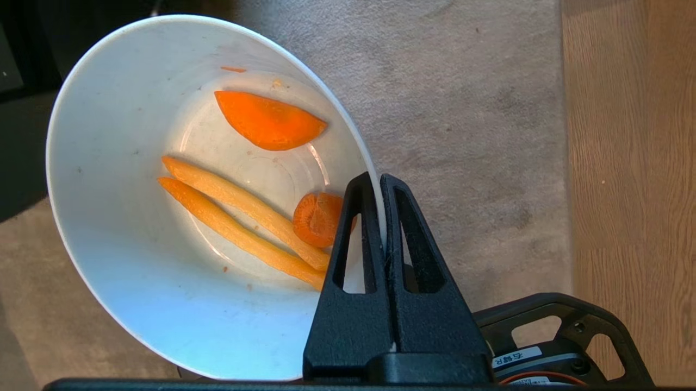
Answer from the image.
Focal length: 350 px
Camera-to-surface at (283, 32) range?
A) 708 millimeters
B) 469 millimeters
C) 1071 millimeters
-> A
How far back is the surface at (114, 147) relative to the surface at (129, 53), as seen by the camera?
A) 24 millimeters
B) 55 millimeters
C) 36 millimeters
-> A
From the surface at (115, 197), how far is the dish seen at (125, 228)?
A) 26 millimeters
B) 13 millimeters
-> B
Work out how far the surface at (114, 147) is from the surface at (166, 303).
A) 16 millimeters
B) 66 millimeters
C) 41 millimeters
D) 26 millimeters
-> B
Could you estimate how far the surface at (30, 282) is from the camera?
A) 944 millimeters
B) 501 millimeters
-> A
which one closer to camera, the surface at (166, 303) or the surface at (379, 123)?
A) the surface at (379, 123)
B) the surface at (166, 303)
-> B
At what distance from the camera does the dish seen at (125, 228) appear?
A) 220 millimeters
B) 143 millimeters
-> B
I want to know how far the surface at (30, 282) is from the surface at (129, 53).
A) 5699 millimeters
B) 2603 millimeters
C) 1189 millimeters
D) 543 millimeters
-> C
